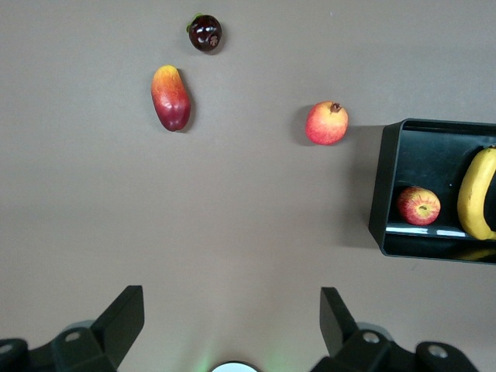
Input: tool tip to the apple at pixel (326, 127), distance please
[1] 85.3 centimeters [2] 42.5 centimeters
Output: 2
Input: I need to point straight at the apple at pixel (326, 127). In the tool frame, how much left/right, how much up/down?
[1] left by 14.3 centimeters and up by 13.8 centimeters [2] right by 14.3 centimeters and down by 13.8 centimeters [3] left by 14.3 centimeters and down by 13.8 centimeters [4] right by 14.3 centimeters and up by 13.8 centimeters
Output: 4
